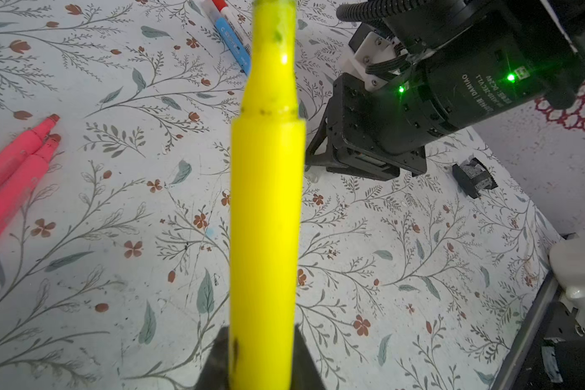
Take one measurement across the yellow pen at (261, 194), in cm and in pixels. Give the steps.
Real span ≈ 1.4 cm
Edges: (231, 194), (301, 195)
Span in the image = √((301 - 231)² + (195 - 194)²) = 70 px
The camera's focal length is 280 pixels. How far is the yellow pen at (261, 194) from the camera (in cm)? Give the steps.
Distance = focal length · real span / span in the image = 280 · 1.4 / 70 = 5.6 cm
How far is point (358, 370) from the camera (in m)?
0.246
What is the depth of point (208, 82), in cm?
33.3
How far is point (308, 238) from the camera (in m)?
0.288
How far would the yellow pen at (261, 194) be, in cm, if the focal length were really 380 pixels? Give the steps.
Distance = focal length · real span / span in the image = 380 · 1.4 / 70 = 7.6 cm
